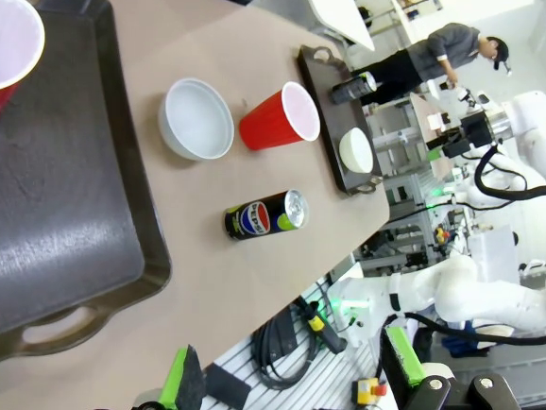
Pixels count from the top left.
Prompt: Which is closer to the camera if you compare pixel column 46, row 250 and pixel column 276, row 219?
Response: pixel column 46, row 250

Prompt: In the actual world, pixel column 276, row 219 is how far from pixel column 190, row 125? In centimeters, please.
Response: 18.4 cm

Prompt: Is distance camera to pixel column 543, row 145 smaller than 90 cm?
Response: yes

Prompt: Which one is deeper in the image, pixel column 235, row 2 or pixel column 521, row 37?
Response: pixel column 521, row 37

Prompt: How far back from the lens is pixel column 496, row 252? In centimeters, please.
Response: 264.5 cm

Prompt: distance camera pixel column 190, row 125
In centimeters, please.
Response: 47.2 cm

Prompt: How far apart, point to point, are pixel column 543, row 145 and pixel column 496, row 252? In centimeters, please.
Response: 262.3 cm

